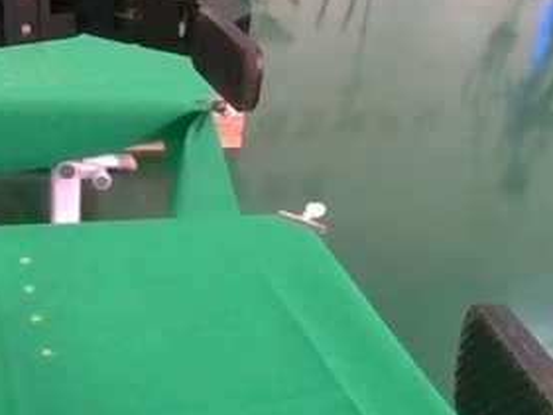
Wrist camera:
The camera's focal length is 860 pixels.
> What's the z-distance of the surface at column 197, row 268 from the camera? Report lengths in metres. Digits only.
1.070
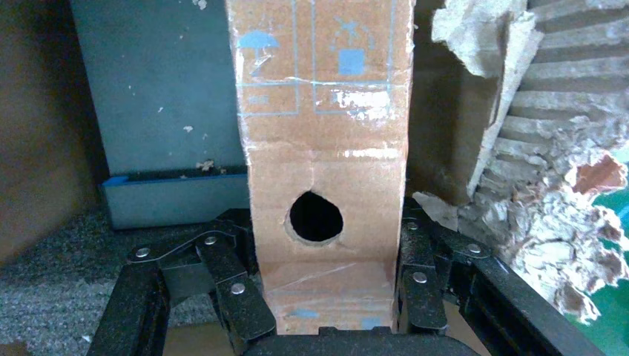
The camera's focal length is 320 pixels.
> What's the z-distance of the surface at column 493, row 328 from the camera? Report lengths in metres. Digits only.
0.093
